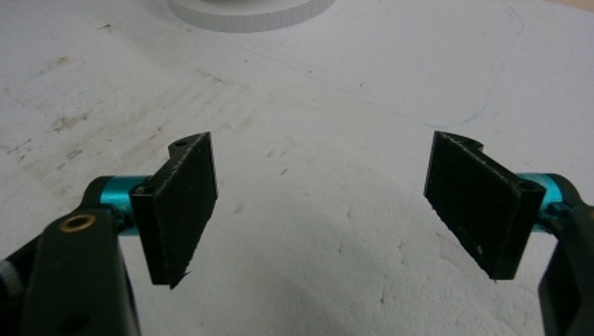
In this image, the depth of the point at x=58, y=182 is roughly 17 cm.
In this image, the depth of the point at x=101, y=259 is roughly 6 cm.
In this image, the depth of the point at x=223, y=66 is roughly 22 cm.
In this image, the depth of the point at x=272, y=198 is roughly 16 cm.
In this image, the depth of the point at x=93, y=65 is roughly 23 cm.
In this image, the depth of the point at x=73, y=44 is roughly 25 cm.
